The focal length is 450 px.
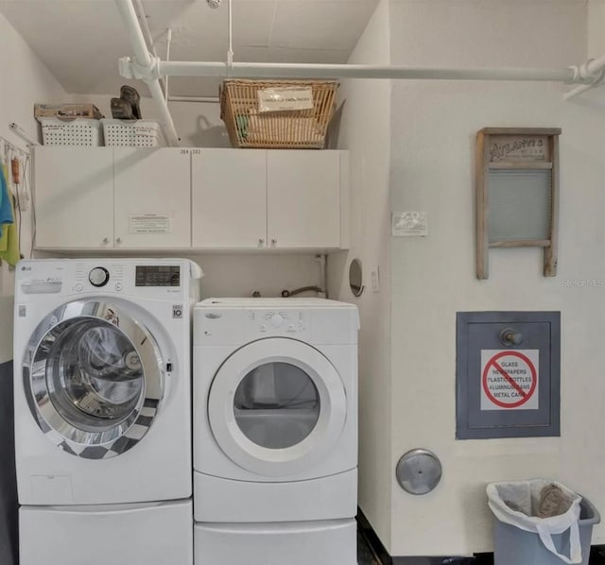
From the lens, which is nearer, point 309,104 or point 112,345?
point 112,345

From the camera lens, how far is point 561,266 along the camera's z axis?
6.15 feet

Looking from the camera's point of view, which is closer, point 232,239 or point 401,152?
point 401,152

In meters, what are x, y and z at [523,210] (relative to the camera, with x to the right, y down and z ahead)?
(0.90, -0.30, 1.84)

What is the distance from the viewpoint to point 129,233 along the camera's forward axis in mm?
2342

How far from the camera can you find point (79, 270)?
5.70 ft

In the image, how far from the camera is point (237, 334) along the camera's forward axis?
1.78 meters

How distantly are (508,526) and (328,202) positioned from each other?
1665 mm

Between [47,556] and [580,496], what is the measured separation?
2.09m

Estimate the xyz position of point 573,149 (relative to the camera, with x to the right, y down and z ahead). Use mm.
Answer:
(1130, -554, 1872)

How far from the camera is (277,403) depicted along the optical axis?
1856 millimetres

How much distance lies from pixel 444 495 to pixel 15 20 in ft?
9.27

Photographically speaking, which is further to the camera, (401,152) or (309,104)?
(309,104)

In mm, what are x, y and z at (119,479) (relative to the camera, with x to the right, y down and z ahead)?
(-710, 765, 1741)

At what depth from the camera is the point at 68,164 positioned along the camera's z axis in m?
2.32

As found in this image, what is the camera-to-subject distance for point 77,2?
6.31 ft

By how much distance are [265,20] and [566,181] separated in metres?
1.53

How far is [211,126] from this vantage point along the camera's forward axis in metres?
2.92

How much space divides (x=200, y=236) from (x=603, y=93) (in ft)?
6.38

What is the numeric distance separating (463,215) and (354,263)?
629 millimetres

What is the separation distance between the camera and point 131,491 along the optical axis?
5.74ft
